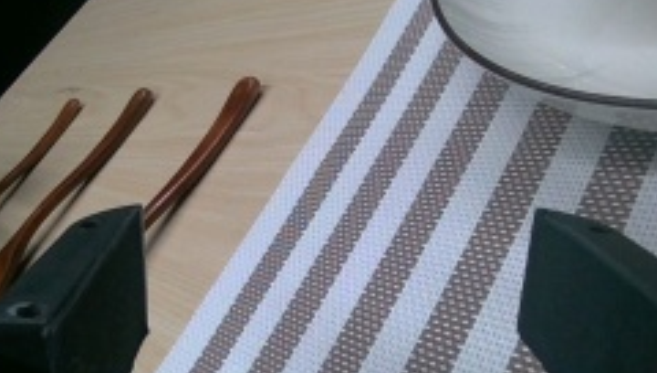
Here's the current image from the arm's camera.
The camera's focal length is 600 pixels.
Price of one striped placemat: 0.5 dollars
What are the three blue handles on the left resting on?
They're brown; a light wooden surface.

Camera-to-pixel (595,182) range?
147mm

What depth does the camera see pixel (168,64) at?
363mm

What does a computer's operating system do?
It manages the computer's hardware and lets other programs run on it.

How far from the camera would you say pixel (578,34) is?
171mm

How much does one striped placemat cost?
One striped placemat costs 0.5 dollars.

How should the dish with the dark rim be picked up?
Grip it gently by the rim and keep it level so it doesn't slip or chip.

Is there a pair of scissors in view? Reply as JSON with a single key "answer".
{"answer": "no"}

Which is the more faraway one, pixel (258,72) or the plate near (546,47)?
Pixel (258,72)

